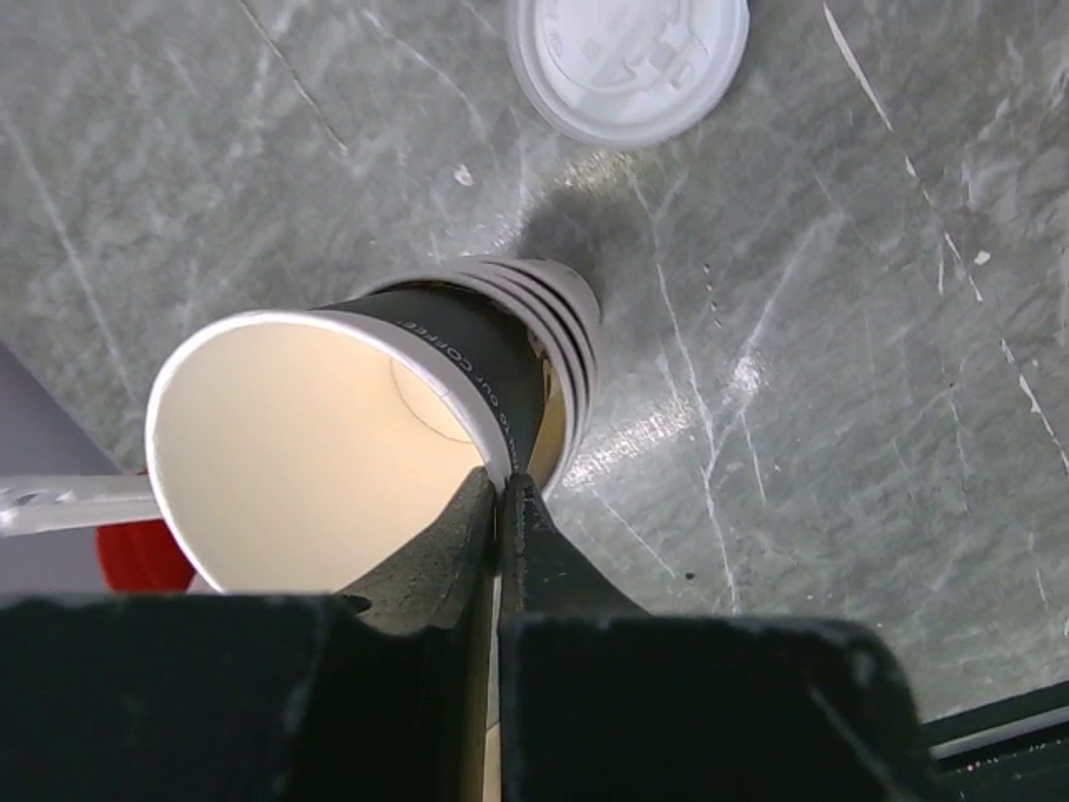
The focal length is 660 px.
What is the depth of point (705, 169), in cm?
31.9
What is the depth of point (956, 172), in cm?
29.9
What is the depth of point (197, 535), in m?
0.158
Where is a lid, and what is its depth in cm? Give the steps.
Location: (622, 74)
Edges: (516, 74), (734, 74)
Span in pixels = 734 − 516 = 218 px
Actual span ≈ 8.9 cm
Distance = focal length × actual span ÷ span in pixels = 660 × 8.9 ÷ 218 = 26.9 cm
